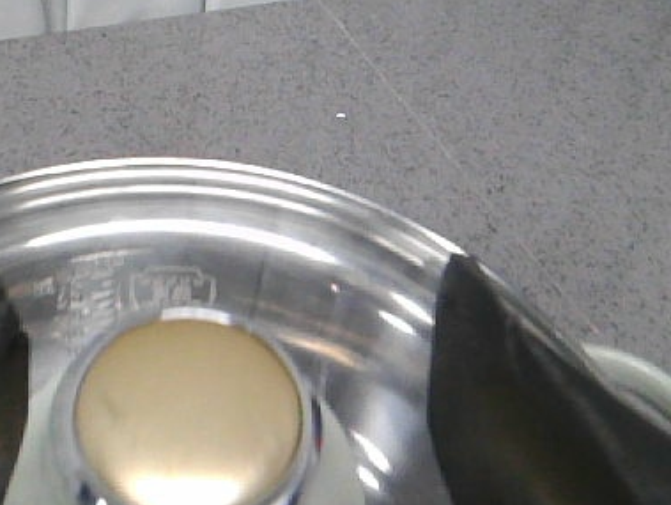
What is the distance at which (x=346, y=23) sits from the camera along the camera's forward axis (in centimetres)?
58.7

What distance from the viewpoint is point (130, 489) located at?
0.137 metres

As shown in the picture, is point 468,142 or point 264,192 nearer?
point 264,192

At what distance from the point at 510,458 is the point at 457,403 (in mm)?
14

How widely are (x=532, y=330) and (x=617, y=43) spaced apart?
57.6 cm

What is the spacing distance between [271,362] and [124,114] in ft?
1.180

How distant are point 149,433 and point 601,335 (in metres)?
0.333

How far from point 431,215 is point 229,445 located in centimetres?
34.2

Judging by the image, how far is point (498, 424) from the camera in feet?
0.328

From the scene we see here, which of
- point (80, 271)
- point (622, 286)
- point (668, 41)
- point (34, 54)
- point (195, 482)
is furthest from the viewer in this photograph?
point (668, 41)

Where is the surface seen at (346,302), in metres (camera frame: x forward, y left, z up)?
(0.266, -0.003, -0.015)

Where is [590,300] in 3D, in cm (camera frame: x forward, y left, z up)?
(45.2, -12.5, -2.2)

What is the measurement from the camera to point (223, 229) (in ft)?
0.859

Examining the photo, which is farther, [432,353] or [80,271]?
[80,271]

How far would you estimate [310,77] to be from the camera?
53.9 centimetres

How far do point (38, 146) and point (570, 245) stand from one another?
28.9 cm

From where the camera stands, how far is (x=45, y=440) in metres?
0.160

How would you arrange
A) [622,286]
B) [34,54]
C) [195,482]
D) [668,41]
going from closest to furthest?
1. [195,482]
2. [622,286]
3. [34,54]
4. [668,41]

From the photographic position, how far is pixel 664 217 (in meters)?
0.506

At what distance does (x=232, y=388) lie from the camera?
149 mm

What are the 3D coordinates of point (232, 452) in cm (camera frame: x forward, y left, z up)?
(14.2, 1.7, -3.2)

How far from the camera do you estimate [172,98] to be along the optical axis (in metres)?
0.501

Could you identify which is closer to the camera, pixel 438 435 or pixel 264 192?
pixel 438 435
